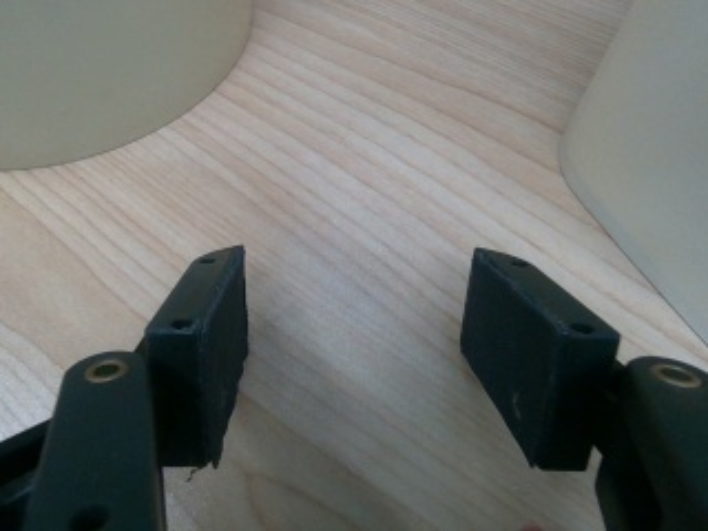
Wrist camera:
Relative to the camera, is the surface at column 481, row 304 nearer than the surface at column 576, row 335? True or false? False
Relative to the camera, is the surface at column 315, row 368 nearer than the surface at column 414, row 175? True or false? True
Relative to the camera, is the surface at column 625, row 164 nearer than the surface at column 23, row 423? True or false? False
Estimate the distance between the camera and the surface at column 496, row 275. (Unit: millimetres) 85 millimetres
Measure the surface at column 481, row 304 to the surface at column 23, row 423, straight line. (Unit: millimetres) 95 millimetres
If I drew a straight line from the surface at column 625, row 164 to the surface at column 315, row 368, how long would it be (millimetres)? 86 millimetres
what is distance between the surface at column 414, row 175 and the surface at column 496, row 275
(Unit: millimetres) 58 millimetres
